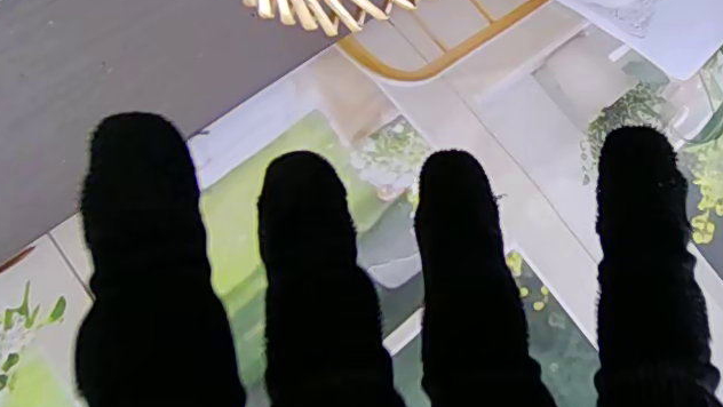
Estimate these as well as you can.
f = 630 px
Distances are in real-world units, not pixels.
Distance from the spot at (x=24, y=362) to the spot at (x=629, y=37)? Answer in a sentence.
The spot at (x=629, y=37) and the spot at (x=24, y=362) are 53.0 centimetres apart.

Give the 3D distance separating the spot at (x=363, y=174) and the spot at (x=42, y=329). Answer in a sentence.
The distance of the spot at (x=363, y=174) from the spot at (x=42, y=329) is about 24.5 centimetres.

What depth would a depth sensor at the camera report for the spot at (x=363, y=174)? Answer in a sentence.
The depth of the spot at (x=363, y=174) is 49.4 centimetres.

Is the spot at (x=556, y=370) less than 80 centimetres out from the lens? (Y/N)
Y

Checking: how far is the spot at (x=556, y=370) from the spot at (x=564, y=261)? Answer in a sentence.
The spot at (x=556, y=370) and the spot at (x=564, y=261) are 8.1 centimetres apart.

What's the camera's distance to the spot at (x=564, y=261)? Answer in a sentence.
Looking through the camera, the spot at (x=564, y=261) is about 47.9 centimetres away.

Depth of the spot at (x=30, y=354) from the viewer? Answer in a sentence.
The image puts the spot at (x=30, y=354) at a depth of 48.4 centimetres.

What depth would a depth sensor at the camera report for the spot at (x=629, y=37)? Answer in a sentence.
The scene depth at the spot at (x=629, y=37) is 51.6 centimetres.

